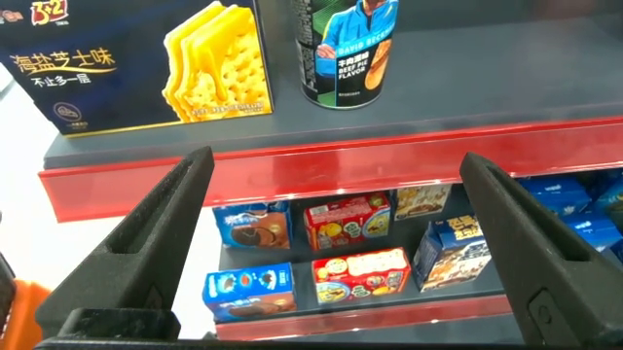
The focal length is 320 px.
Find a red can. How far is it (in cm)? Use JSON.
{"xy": [348, 220], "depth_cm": 60.3}
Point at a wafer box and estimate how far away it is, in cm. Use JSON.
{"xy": [122, 64], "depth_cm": 22.5}
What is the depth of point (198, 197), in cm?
11.2
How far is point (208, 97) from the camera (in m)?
0.255
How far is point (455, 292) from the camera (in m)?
0.564
